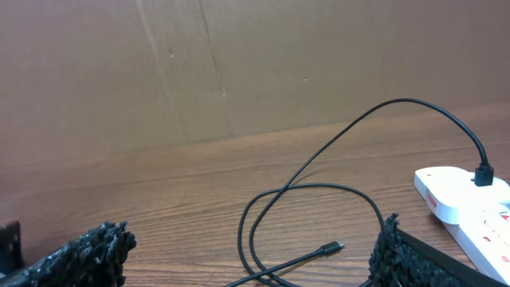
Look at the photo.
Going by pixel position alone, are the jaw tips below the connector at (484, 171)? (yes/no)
yes
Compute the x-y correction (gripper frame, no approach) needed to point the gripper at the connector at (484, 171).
231 millimetres right; 62 millimetres down
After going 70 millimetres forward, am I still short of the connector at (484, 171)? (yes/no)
yes
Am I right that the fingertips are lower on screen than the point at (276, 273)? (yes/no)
no
